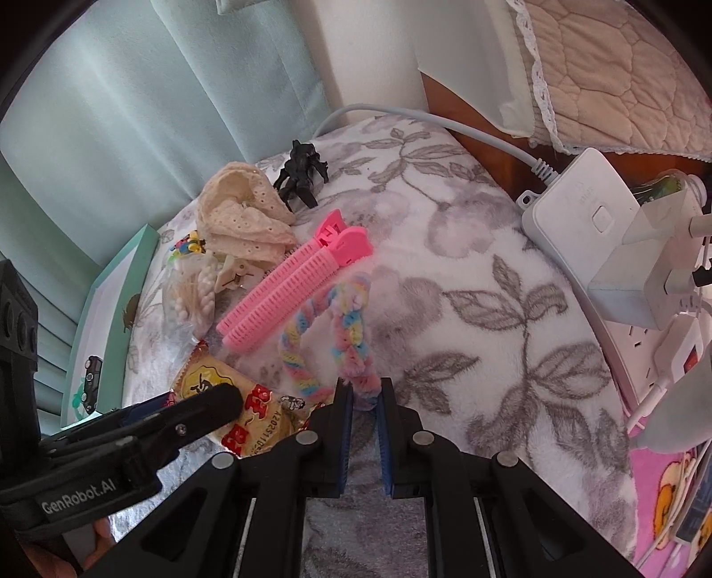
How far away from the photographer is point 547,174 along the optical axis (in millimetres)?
128

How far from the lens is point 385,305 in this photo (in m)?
0.149

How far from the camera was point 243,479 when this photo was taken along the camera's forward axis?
0.065 m

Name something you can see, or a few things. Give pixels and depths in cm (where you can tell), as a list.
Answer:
- black toy car (91, 374)
- pink hair clip (294, 289): 15.5 cm
- pastel braided hair tie (343, 325)

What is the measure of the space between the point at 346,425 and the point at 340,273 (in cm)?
10.3

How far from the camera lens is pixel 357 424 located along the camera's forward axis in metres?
0.123

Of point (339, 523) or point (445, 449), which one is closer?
point (445, 449)

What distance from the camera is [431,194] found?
18.0 centimetres

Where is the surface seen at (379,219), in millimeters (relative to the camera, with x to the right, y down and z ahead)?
(13, -65, 183)

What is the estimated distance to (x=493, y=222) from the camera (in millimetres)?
152

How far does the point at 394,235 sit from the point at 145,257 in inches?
14.02

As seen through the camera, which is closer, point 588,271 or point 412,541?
point 412,541

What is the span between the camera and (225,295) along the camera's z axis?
0.657ft

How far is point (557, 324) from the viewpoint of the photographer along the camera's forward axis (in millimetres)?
112

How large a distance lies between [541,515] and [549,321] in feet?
0.321

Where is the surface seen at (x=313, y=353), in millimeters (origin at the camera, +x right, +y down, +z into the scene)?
(-26, 22, 149)

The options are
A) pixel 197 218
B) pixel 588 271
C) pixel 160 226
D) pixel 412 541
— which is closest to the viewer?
pixel 412 541
